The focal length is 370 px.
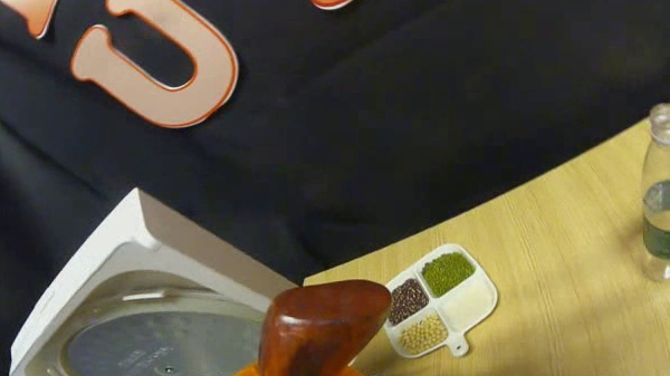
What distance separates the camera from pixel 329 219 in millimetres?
754

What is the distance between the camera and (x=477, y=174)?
23.93 inches

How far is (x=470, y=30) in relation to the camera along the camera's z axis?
429 mm

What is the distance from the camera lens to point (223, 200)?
2.513 ft

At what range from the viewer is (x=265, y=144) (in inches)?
24.68

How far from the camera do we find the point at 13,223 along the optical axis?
1.777 feet

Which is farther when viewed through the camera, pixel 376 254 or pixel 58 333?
pixel 376 254

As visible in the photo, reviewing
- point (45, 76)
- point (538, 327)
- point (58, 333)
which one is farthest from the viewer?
point (45, 76)

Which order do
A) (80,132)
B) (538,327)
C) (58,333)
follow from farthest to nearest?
(80,132)
(538,327)
(58,333)

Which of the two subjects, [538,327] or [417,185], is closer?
[538,327]

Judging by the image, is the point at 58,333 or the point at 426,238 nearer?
the point at 58,333

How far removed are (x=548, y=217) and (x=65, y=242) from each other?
92.7cm

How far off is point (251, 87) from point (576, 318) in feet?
1.910

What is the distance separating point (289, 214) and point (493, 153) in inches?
17.22

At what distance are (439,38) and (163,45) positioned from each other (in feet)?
1.391

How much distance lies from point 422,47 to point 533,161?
300 millimetres

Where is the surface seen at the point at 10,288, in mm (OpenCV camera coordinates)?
(-632, 225, 463)

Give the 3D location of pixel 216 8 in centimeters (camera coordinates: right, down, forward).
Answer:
(-16.3, -30.0, 44.1)

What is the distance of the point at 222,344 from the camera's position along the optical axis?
197 mm

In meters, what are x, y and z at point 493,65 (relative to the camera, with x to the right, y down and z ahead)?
(0.235, -0.201, 0.460)

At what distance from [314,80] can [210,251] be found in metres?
0.427

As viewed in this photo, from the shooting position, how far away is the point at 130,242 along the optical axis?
12.3 centimetres

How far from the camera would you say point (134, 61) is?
52.0cm
